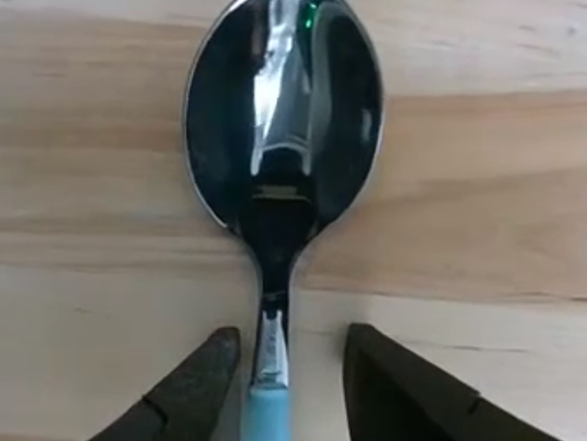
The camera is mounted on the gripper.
<question>For this image, determine the depth of the blue handle starts near (x=272, y=400). [centimeters] Leave out the unit.</question>
<answer>9.4</answer>
<question>Distance of the point at (x=16, y=98) from the lens? [centimeters] Leave out the unit.</question>
<answer>8.4</answer>
<question>In this image, is the point at (x=340, y=328) over 7.5 cm away from the camera?</question>
<answer>Yes</answer>
